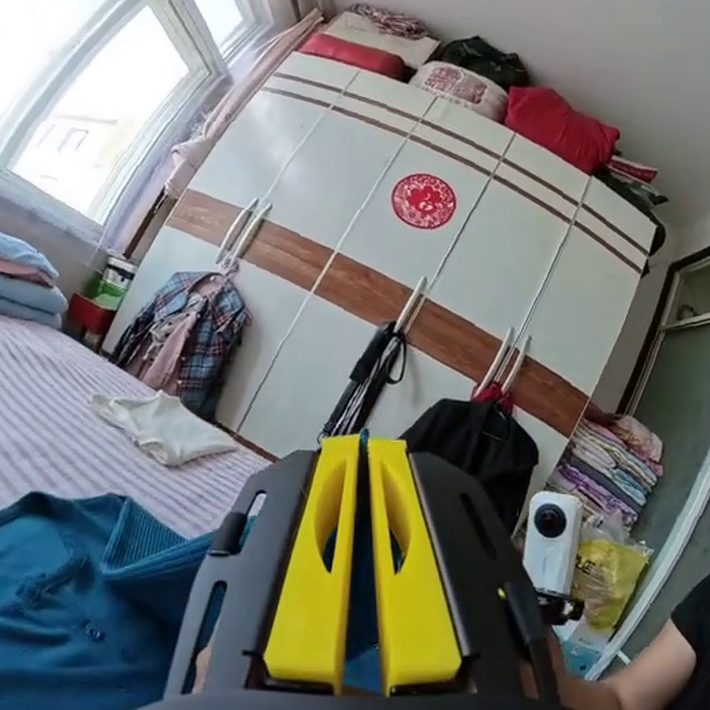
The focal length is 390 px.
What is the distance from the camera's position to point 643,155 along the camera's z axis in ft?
9.139

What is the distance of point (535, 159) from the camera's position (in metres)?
2.600

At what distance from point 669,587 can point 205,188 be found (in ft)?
13.834

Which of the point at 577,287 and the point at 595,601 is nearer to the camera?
the point at 595,601

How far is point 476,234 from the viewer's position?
2.560 meters

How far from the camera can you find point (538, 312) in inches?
98.77

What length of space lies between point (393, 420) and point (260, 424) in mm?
857

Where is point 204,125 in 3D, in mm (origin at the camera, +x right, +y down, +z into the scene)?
(-1219, -1984, 2869)

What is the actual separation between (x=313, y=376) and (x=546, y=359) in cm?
157.8

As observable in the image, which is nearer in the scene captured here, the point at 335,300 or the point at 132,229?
the point at 335,300

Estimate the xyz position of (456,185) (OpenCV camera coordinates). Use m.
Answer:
(0.699, -1.215, 2.592)

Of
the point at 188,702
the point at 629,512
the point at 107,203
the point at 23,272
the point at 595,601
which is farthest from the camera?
the point at 107,203

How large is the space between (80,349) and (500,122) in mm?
3180

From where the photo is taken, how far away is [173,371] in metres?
2.128

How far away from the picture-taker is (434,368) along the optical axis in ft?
8.126

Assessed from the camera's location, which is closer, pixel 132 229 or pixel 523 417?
pixel 523 417

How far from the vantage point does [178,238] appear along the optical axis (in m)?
2.625

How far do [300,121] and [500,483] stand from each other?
115.24 inches

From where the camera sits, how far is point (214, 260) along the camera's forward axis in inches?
101.10

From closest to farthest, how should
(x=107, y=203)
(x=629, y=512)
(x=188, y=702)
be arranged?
(x=188, y=702)
(x=629, y=512)
(x=107, y=203)

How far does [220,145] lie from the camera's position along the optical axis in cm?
275.3

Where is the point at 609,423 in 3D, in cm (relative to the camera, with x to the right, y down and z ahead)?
(205.6, 45.6, 268.2)

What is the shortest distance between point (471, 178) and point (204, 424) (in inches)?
94.34
